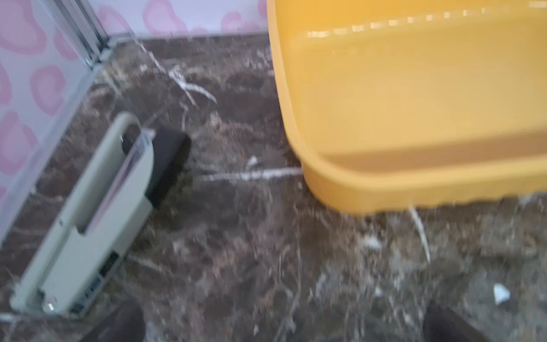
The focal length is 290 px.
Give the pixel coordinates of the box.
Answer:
(459, 183)

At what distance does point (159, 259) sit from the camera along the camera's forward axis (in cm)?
22.1

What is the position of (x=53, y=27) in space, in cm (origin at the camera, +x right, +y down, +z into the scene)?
(-27.6, -17.0, 36.4)

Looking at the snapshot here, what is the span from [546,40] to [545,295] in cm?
25.3

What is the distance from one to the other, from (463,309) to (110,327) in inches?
7.64

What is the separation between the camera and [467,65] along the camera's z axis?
278mm

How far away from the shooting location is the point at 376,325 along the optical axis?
18.4cm

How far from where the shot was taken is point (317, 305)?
0.193 m

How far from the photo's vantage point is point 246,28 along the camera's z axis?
0.396 m

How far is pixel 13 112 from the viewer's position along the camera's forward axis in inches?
12.79

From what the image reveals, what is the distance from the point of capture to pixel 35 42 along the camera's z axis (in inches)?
13.50

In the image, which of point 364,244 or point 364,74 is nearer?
point 364,244

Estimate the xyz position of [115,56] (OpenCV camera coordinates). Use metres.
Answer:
(-0.197, -0.135, 0.362)

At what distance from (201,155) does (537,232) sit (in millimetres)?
263

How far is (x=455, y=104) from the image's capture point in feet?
0.832

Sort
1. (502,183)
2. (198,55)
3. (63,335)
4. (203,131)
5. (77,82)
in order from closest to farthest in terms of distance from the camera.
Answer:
(502,183), (63,335), (203,131), (198,55), (77,82)

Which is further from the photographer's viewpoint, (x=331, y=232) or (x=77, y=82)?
(x=77, y=82)

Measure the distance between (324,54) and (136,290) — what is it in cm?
26.3
